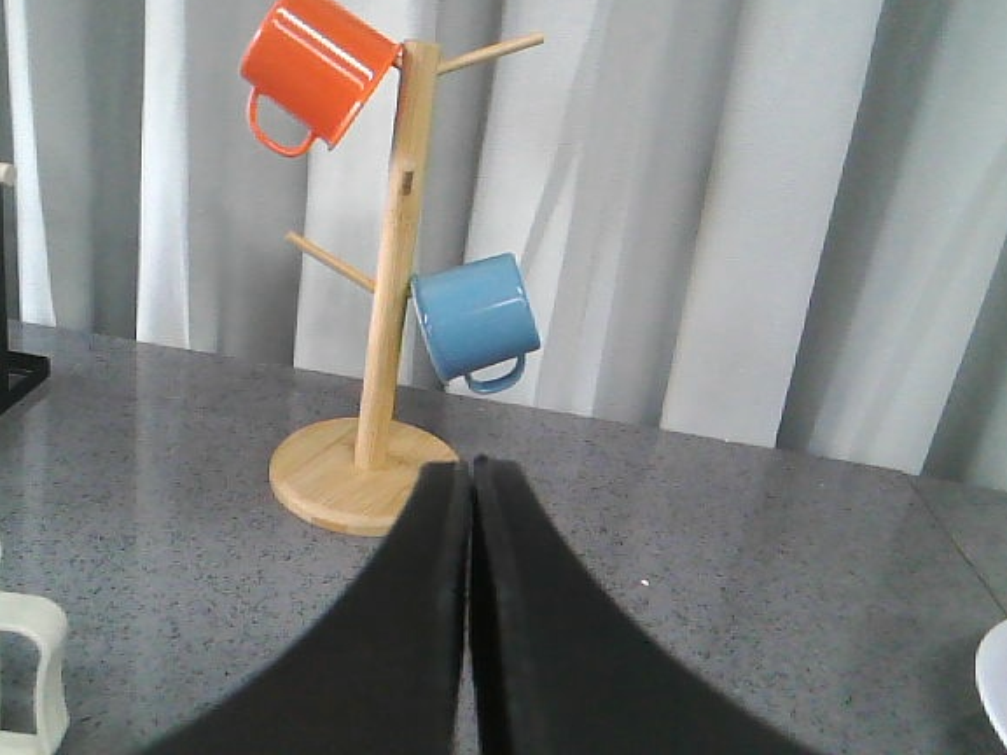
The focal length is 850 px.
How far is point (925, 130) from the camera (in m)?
0.61
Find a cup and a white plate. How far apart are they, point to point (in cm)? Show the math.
Cup: at (471, 308), depth ≈ 51.8 cm
White plate: at (1004, 659), depth ≈ 45.1 cm
Difference across the image ≈ 33.5 cm
Depth difference = 51.8 − 45.1 = 6.7 cm
Straight-line distance = √(difference across the image² + depth difference²) = √(33.5² + 6.7²) = 34.2 cm
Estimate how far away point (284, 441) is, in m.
0.59
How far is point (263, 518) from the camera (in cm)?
52.6
